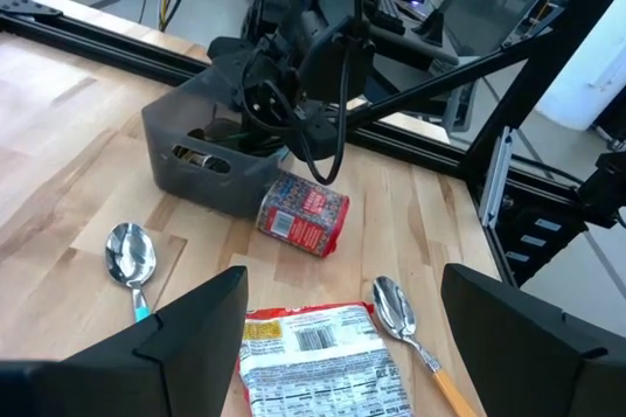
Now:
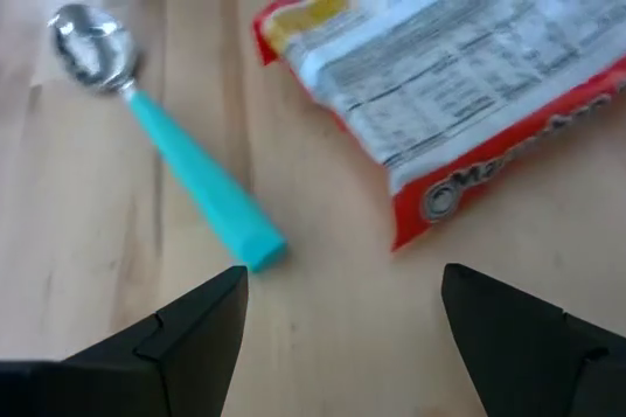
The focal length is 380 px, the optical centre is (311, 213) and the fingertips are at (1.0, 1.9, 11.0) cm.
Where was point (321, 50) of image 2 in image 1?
[256, 358]
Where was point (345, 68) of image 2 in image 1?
[262, 375]
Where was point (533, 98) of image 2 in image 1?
out of view
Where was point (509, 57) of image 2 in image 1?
[333, 408]
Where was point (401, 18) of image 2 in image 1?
[297, 361]
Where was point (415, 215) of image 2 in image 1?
out of view
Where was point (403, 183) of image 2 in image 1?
out of view
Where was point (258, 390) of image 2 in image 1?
out of view
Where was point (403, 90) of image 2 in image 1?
[283, 400]
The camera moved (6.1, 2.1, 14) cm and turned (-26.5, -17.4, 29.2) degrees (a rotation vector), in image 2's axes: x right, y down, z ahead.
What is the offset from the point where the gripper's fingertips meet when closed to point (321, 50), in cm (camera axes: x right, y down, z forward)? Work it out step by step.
Same point in image 1: (256, 358)
Lens distortion: small
With the camera's turn undone = (256, 358) rotated by (26.5, 17.4, -29.2) degrees = (400, 162)
Parallax in y = 162 - 50 = 112 px
Pixels from centre = 162 - 213 = -51 px
Depth = (focal length * move down - pixels from centre * move ahead) / parallax = (380 * 2.1 - (-51) * 14) / 112 = (798 - (-714)) / 112 = 1512 / 112 = 13.5 cm
Right of the camera = (x - centre x) * depth / focal length = (321 - 311) * 13.5 / 380 = 0.4 cm
Down from the camera = (y - centre y) * depth / focal length = (50 - 213) * 13.5 / 380 = -5.8 cm
From the fingertips = (right, down, depth) - fingertips = (0.4, -5.8, 13.5) - (1.0, 1.9, 11.0) = (-0.6, -7.7, 2.5) cm
Is that point where the fingertips would close? no
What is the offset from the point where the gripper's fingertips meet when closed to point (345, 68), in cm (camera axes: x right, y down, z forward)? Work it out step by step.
Same point in image 1: (262, 375)
Lens distortion: small
With the camera's turn undone = (262, 375) rotated by (26.5, 17.4, -29.2) degrees = (413, 172)
Parallax in y = 172 - 68 = 104 px
Pixels from centre = 172 - 213 = -41 px
Depth = (focal length * move down - pixels from centre * move ahead) / parallax = (380 * 2.1 - (-41) * 14) / 104 = (798 - (-574)) / 104 = 1372 / 104 = 13.2 cm
Right of the camera = (x - centre x) * depth / focal length = (345 - 311) * 13.2 / 380 = 1.2 cm
Down from the camera = (y - centre y) * depth / focal length = (68 - 213) * 13.2 / 380 = -5.0 cm
From the fingertips = (right, down, depth) - fingertips = (1.2, -5.0, 13.2) - (1.0, 1.9, 11.0) = (0.2, -6.9, 2.2) cm
Is that point where the fingertips would close? no
